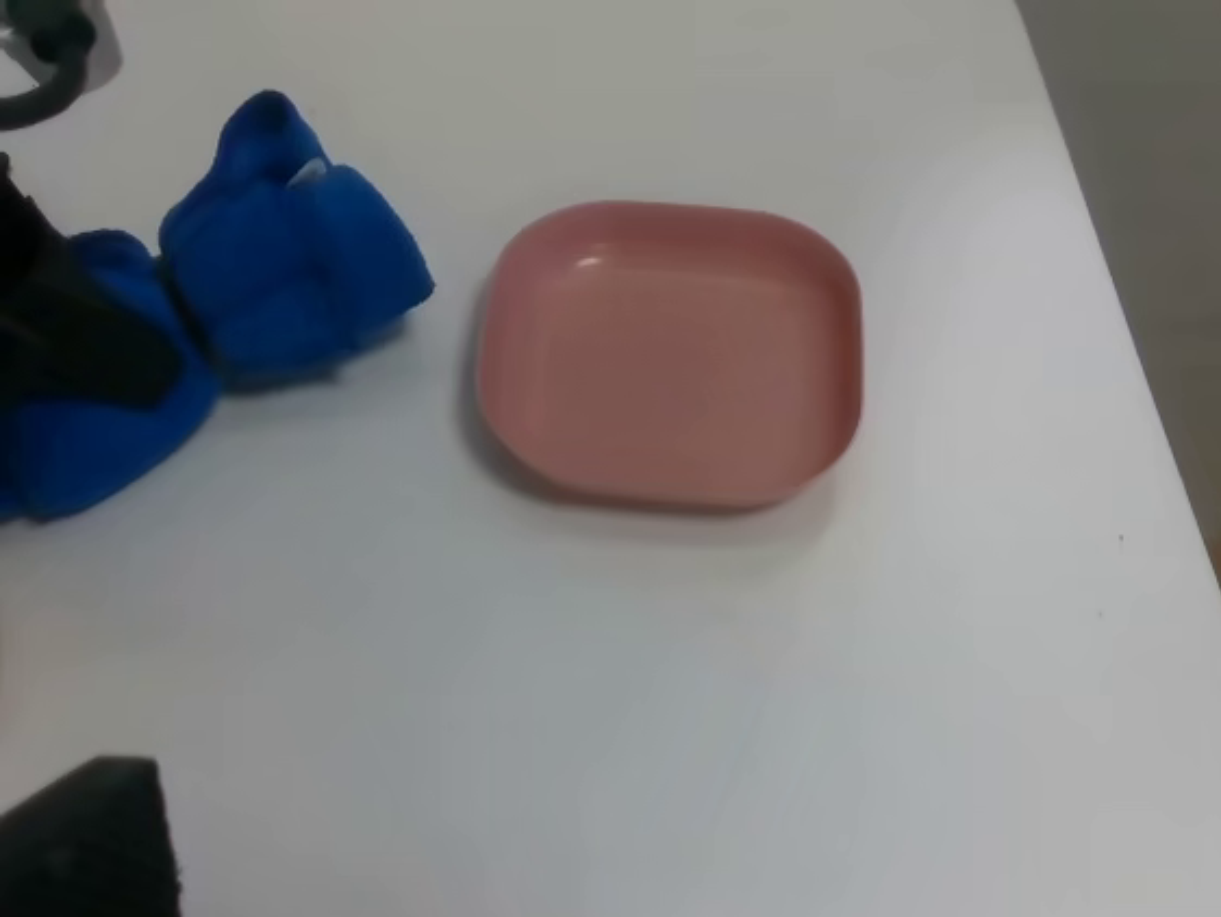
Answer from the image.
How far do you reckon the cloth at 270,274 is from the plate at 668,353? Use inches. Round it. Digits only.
6
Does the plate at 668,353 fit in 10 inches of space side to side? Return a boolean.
true
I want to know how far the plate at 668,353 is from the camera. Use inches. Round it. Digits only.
20
